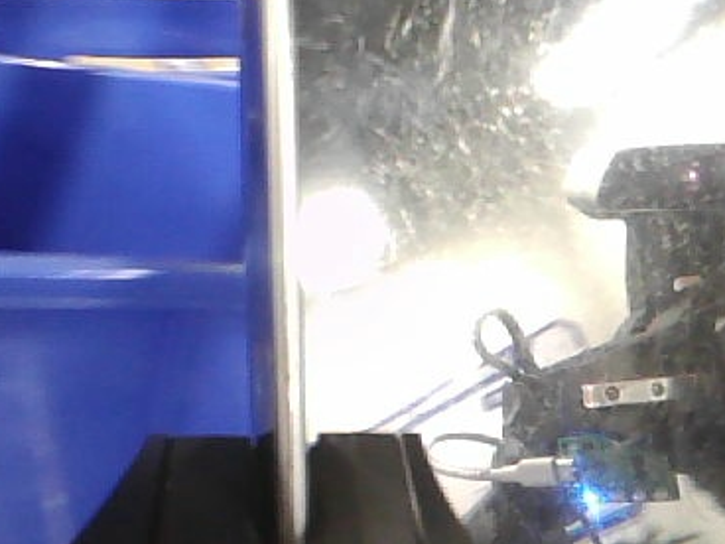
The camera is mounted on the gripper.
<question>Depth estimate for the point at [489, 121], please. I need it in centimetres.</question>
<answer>The depth is 19.8 cm.</answer>
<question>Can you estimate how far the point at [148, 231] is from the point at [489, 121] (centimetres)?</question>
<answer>That's roughly 54.3 cm.</answer>
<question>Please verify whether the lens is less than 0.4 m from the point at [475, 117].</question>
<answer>yes</answer>
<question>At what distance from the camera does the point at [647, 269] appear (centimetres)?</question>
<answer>Depth: 21.3 cm.</answer>
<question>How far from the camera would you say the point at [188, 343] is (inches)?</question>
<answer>The depth is 15.6 in.</answer>
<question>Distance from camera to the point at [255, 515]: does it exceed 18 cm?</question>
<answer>no</answer>
